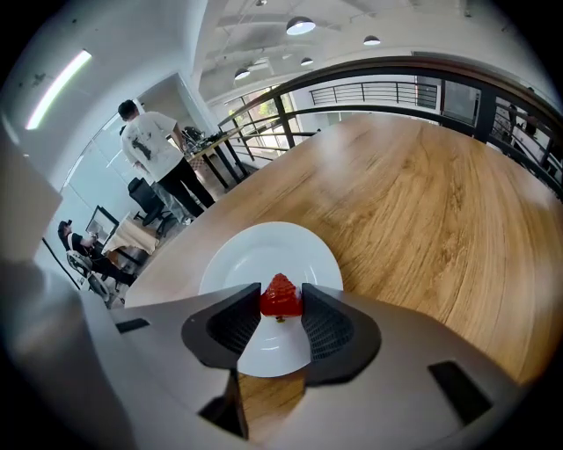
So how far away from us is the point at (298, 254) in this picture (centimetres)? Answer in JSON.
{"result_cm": 13.6}

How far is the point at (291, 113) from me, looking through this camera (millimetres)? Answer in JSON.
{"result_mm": 829}

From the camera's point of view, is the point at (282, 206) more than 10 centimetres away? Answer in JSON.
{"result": true}

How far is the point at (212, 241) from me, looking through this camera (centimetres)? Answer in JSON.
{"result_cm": 19.9}

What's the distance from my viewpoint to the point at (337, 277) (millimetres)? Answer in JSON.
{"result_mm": 105}

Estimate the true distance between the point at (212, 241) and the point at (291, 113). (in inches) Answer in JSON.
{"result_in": 42.5}

